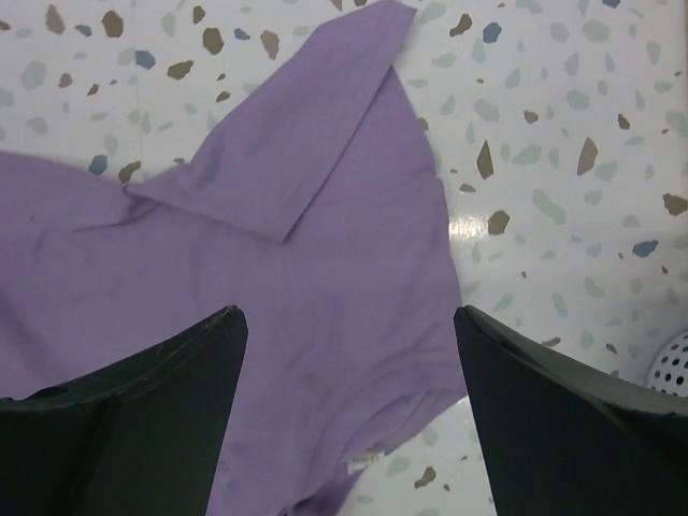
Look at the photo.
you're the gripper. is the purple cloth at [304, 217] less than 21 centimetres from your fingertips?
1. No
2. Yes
2
